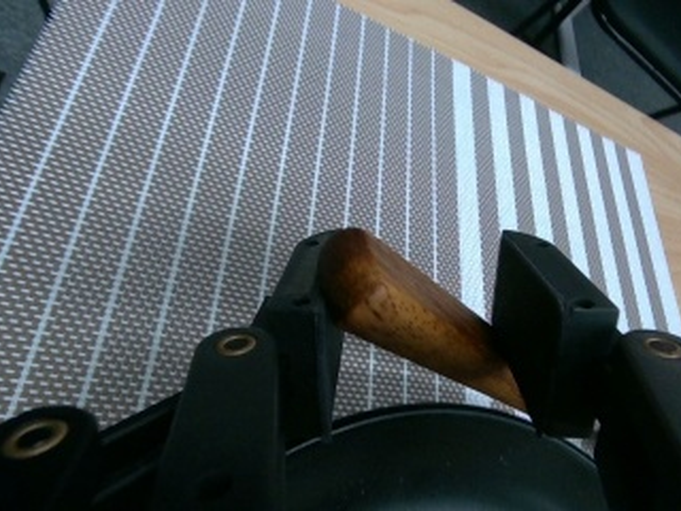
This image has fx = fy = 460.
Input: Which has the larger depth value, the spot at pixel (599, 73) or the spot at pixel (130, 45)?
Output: the spot at pixel (599, 73)
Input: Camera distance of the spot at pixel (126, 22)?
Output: 15.8 centimeters
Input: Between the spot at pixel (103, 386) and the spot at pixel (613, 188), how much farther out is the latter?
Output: 13.5 centimeters
